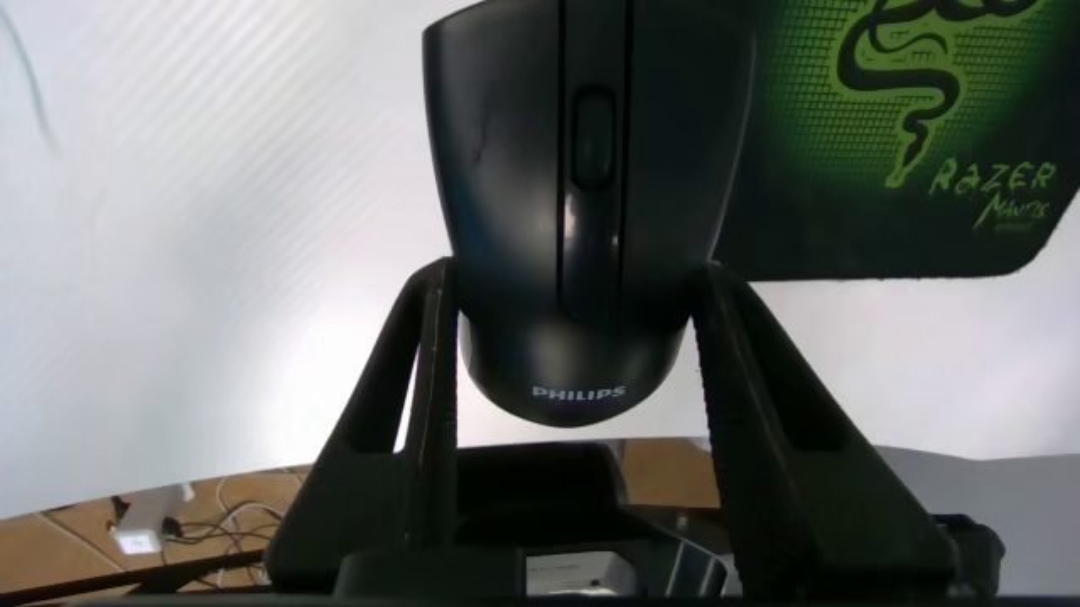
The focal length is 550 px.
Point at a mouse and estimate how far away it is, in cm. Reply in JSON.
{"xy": [591, 91], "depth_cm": 9.0}
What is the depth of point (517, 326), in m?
0.111
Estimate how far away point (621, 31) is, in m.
0.088
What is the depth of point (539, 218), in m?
0.100
